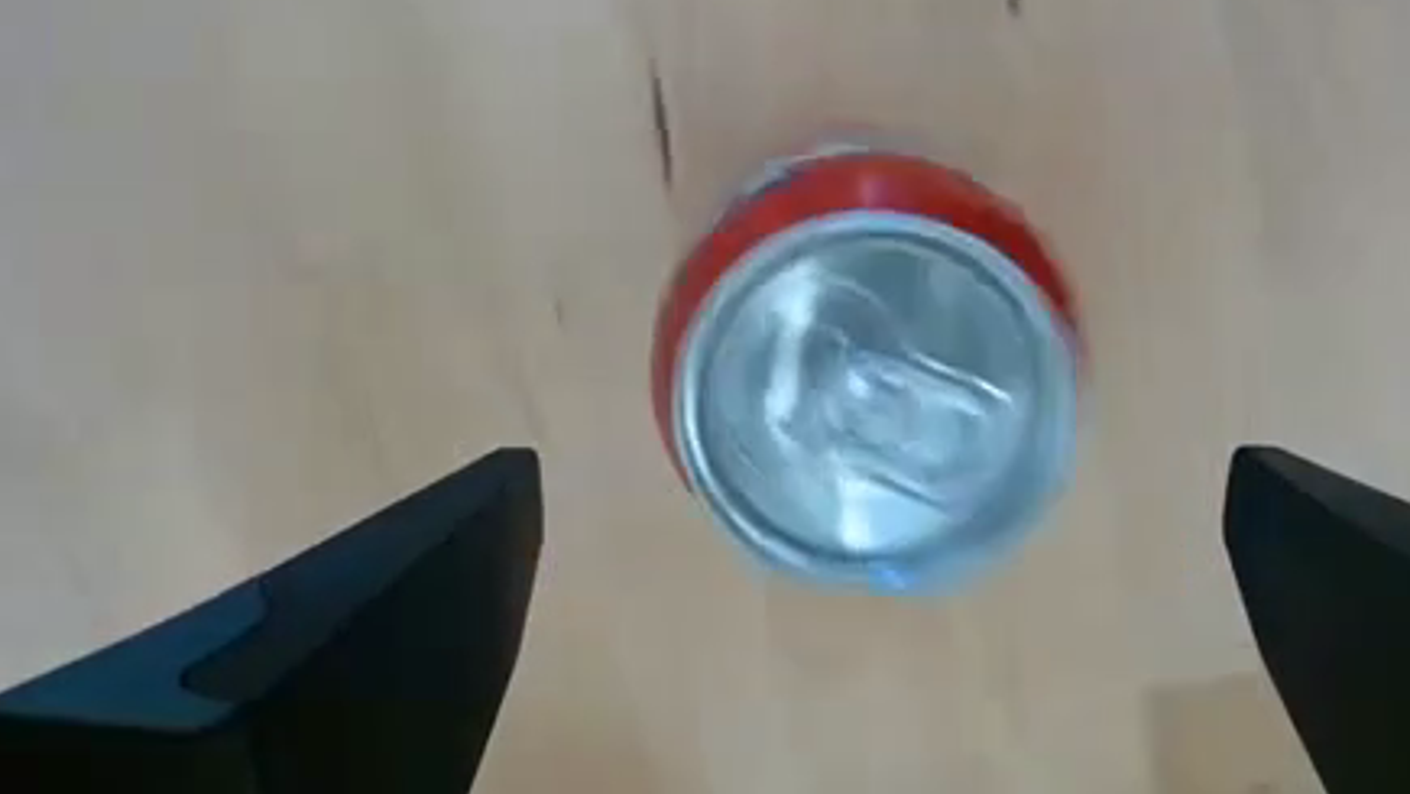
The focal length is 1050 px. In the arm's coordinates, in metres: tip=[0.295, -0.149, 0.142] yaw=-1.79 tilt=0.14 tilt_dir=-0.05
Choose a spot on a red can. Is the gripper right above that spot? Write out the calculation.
Red can: at (867, 364)
Going straight down, the gripper lands at: (857, 402)
Offset right in the image ≈ 0.001 m
Offset up in the image ≈ 0.004 m
Image right, in the arm's axes = (cos(yaw), sin(yaw)) = (cos(-1.79), sin(-1.79)) = (-0.217, -0.976)
Image up, in the arm's axes = (-sin(yaw), cos(yaw)) = (0.976, -0.217)
Move = offset right · image right + offset up · image up = 0.001 · (-0.217, -0.976) + 0.004 · (0.976, -0.217) = (0.004, -0.002) m
Target = tip + move = (0.295, -0.149) + (0.004, -0.002) = (0.299, -0.151) m
Length of the move = √(0.004² + (-0.002)²) = 0.004 m
Lined up (within 0.02 m)? 0.004 < 0.02, so yes
